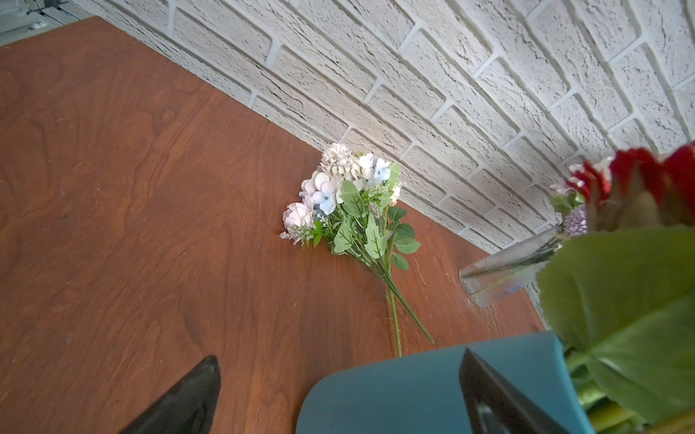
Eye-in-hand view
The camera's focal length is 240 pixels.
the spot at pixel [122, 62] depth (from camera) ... 33.4 cm
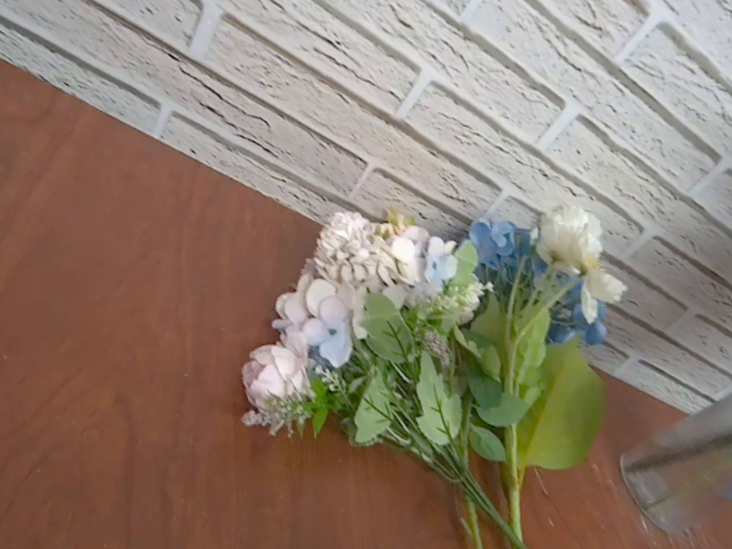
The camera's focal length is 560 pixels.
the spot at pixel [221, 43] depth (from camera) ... 47.5 cm
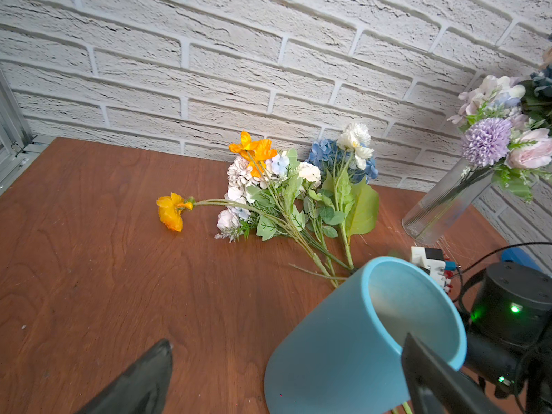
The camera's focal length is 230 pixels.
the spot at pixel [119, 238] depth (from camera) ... 36.5 cm
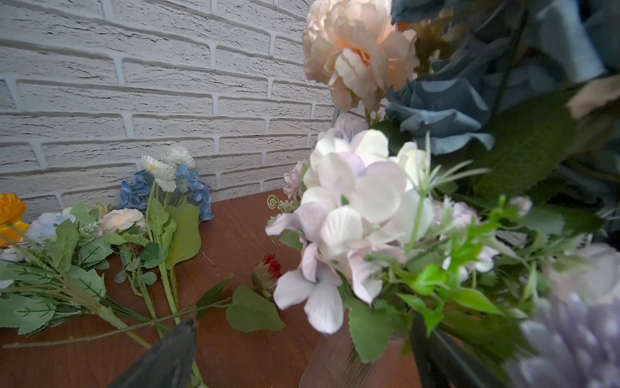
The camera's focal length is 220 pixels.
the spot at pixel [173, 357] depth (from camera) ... 7.6 cm
